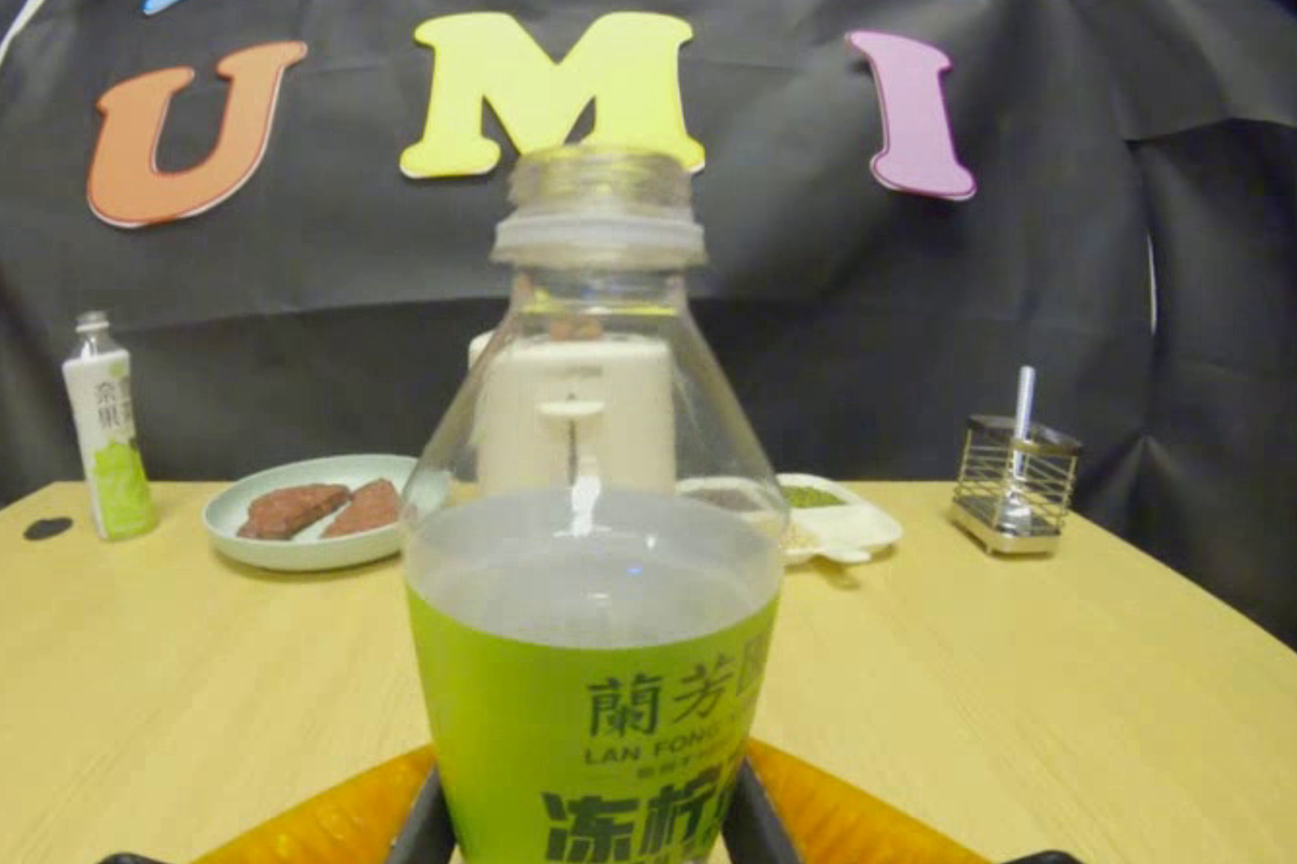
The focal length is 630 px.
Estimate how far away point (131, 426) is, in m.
0.407
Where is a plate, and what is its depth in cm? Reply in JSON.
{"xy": [352, 468], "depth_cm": 53.3}
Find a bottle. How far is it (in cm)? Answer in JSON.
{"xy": [593, 517], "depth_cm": 8.2}
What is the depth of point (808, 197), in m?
0.580
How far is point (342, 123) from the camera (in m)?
0.508
